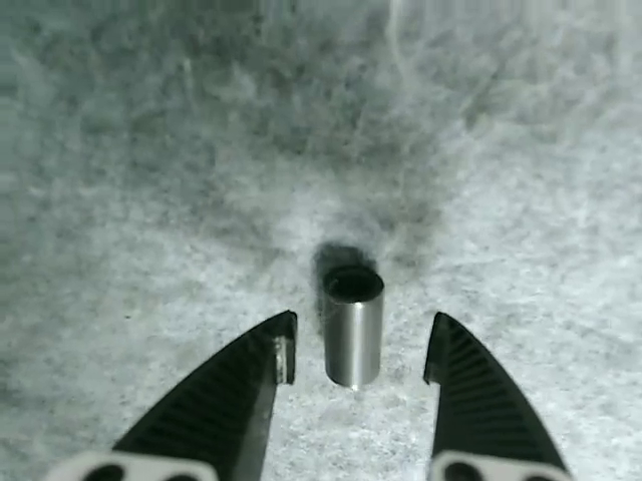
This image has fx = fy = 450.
The upright silver metal sleeve measures 1.7 cm across.
At full length, the upright silver metal sleeve measures close to 4.1 cm.
